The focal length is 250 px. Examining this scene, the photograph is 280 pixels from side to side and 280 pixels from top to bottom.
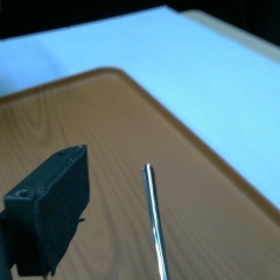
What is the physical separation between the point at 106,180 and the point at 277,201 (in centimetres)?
16.6

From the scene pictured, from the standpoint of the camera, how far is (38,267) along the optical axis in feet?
0.22

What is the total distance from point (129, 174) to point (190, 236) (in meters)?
0.09

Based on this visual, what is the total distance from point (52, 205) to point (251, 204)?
203 millimetres

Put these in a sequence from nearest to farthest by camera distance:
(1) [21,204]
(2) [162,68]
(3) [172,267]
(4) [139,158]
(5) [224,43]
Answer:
(1) [21,204] < (3) [172,267] < (4) [139,158] < (2) [162,68] < (5) [224,43]

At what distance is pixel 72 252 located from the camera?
0.21 m

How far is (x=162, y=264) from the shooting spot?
0.19 meters

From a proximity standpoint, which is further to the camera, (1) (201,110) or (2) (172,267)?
(1) (201,110)

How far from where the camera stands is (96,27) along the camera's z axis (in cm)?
55.2

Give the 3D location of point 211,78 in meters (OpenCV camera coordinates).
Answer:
(0.112, -0.096, 0.387)

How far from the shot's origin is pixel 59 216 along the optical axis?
73 mm

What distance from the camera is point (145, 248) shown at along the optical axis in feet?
0.68

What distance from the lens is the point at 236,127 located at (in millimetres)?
306

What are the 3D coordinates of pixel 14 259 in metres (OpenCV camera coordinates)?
(-0.031, 0.030, 0.066)

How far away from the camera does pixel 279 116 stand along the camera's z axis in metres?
0.32

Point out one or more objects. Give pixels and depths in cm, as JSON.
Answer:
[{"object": "spoon handle", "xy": [155, 222], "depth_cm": 21.4}, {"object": "tray", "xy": [2, 152], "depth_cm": 29.5}]

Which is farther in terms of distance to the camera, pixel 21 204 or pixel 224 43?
pixel 224 43

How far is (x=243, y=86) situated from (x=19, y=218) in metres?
0.37
